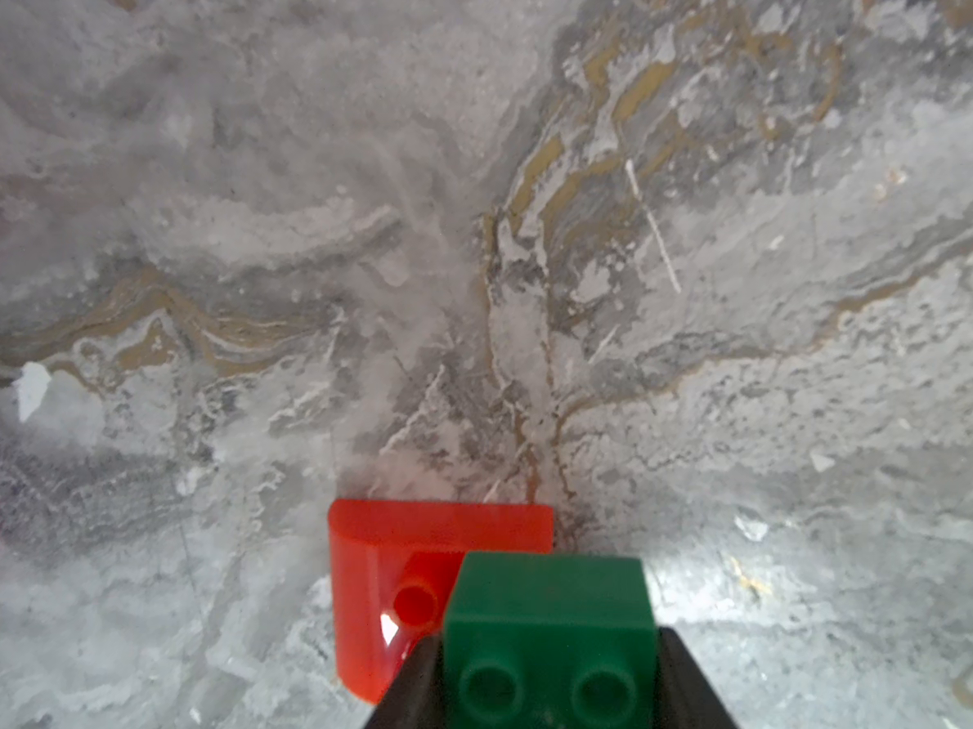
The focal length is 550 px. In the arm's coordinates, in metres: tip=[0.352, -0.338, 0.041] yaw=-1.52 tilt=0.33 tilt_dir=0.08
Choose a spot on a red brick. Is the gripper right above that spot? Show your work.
Red brick: pixel (370, 587)
Going straight down, the gripper lands at: (546, 655)
Offset right in the picture ~ -0.033 m
Offset up in the picture ~ 0.006 m
Picture right, in the arm's axes = (cos(yaw), sin(yaw)) = (cos(-1.52), sin(-1.52)) = (0.051, -0.999)
Picture up, in the arm's axes = (-sin(yaw), cos(yaw)) = (0.999, 0.051)
Move = offset right * picture right + offset up * picture up = -0.033 * (0.051, -0.999) + 0.006 * (0.999, 0.051) = (0.004, 0.033) m
New position = tip + move = (0.352, -0.338) + (0.004, 0.033) = (0.356, -0.305) m
Distance to move = sqrt(0.004**2 + 0.033**2) = 0.033 m
Lined up (within 0.02 m)? 0.033 >= 0.02, so no
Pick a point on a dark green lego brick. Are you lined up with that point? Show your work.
Dark green lego brick: pixel (550, 632)
Going straight down, the gripper lands at: (546, 655)
Offset right in the picture ~ 0.002 m
Offset up in the picture ~ 0.013 m
Picture right, in the arm's axes = (cos(yaw), sin(yaw)) = (cos(-1.52), sin(-1.52)) = (0.051, -0.999)
Picture up, in the arm's axes = (-sin(yaw), cos(yaw)) = (0.999, 0.051)
Move = offset right * picture right + offset up * picture up = 0.002 * (0.051, -0.999) + 0.013 * (0.999, 0.051) = (0.013, -0.001) m
New position = tip + move = (0.352, -0.338) + (0.013, -0.001) = (0.365, -0.339) m
Distance to move = sqrt(0.013**2 + (-0.001)**2) = 0.013 m
Lined up (within 0.02 m)? 0.013 < 0.02, so yes
